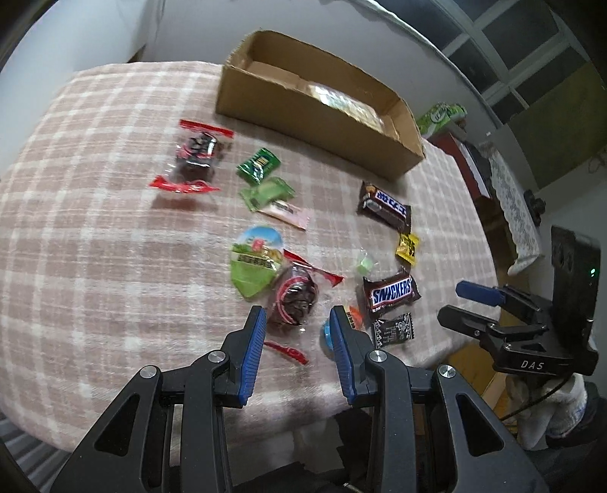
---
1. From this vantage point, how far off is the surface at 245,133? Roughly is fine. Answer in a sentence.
From the lens, the surface at 245,133 is about 0.22 meters away.
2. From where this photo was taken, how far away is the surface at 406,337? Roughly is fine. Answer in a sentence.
The surface at 406,337 has a depth from the camera of 0.21 meters.
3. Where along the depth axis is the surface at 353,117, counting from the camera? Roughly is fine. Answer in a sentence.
The distance from the camera to the surface at 353,117 is 0.20 meters.
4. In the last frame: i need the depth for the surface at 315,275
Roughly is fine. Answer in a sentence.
The surface at 315,275 sits 0.19 meters from the camera.
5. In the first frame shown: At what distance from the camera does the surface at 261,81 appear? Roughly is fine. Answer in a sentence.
The range from the camera to the surface at 261,81 is 0.17 meters.
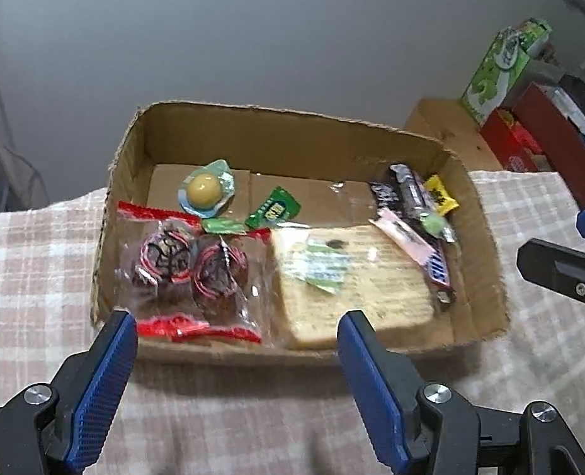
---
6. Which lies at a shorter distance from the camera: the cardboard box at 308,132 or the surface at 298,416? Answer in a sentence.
Between the cardboard box at 308,132 and the surface at 298,416, the lens is nearest to the surface at 298,416.
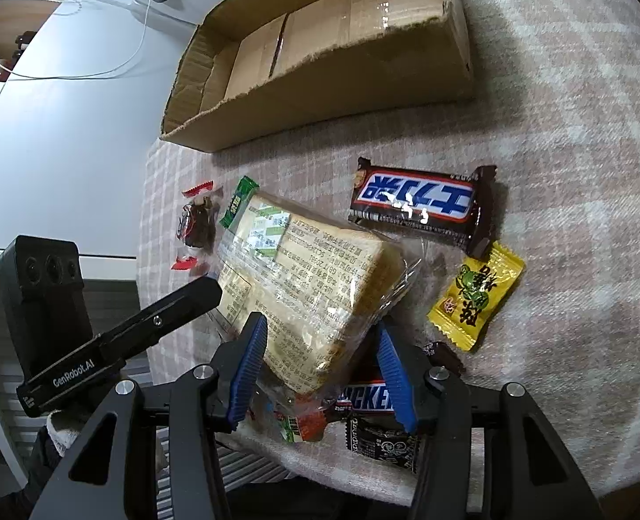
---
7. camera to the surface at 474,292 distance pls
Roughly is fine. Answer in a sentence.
The distance from the camera to the surface at 474,292 is 0.10 meters.
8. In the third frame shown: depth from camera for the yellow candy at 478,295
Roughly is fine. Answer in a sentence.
The yellow candy at 478,295 has a depth from the camera of 0.10 meters.
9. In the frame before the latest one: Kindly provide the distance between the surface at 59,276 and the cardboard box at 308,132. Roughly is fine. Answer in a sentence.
The actual distance between the surface at 59,276 and the cardboard box at 308,132 is close to 0.21 meters.
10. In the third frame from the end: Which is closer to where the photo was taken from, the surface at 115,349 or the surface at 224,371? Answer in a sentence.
Comparing the surface at 115,349 with the surface at 224,371, the nearer to the camera is the surface at 224,371.
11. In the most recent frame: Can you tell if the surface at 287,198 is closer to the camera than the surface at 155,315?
no
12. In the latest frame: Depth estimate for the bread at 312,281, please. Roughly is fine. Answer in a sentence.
From the lens, the bread at 312,281 is about 0.12 meters away.
